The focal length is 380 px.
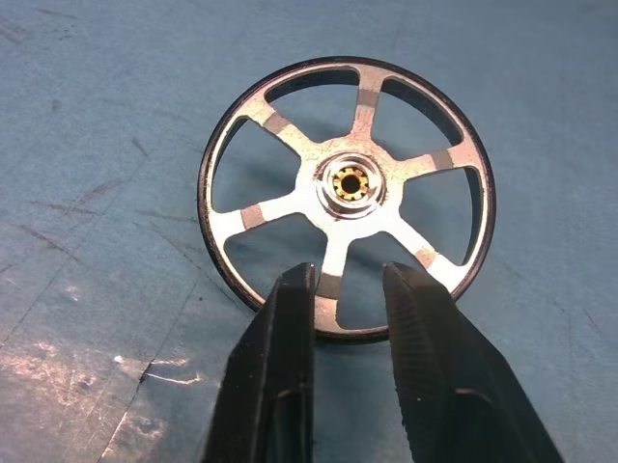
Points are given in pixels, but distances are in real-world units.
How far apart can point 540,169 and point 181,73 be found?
0.171 meters

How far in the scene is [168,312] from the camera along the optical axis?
0.120 meters

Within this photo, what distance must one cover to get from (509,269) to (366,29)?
150 millimetres

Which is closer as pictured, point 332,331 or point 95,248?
point 332,331

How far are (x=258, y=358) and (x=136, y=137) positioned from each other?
11.9 cm

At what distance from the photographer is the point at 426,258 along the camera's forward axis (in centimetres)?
10.4

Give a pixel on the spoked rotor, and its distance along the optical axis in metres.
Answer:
(348, 188), 0.106 metres

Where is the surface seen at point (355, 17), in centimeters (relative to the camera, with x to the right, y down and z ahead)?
(2.9, -12.2, 21.3)

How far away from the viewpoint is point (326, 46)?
0.645 feet

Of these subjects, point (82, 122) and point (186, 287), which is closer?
point (186, 287)

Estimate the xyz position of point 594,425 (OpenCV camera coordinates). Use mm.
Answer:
(92, 62, 120)

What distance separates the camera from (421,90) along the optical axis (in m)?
0.105

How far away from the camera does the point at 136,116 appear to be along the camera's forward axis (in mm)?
157

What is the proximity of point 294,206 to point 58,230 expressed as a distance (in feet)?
0.277

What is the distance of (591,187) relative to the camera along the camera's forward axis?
0.173 meters

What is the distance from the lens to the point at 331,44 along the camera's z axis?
198 millimetres

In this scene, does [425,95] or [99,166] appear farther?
[99,166]

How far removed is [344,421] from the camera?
101mm
